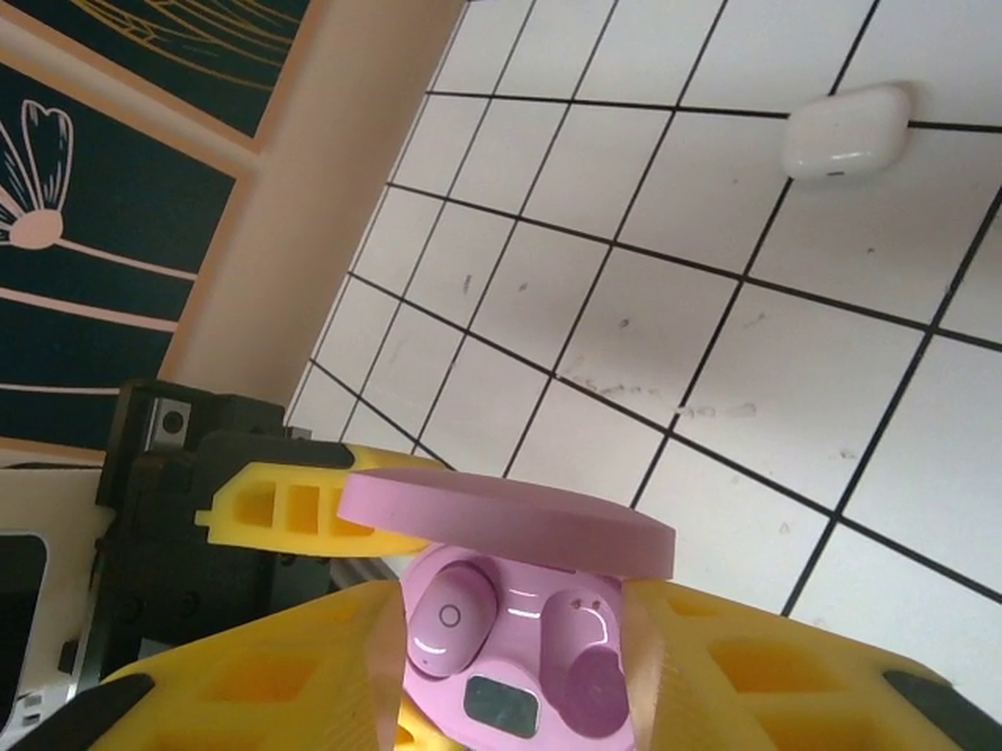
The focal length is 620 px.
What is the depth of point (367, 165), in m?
0.679
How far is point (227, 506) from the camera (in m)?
0.141
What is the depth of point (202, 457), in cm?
14.4
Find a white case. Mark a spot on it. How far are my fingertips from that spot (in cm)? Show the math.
Where the fingertips would meet: at (514, 610), depth ≈ 9.3 cm
White case: at (846, 132), depth ≈ 32.1 cm
Forward = object depth - fingertip depth = 32.1 - 9.3 = 22.8 cm
Right of the fingertips ≈ 17.9 cm
Down from the fingertips ≈ -16.5 cm
Straight-line distance = sqrt(forward^2 + right^2 + down^2) = sqrt(22.8^2 + 17.9^2 + (-16.5)^2) = 33.4 cm
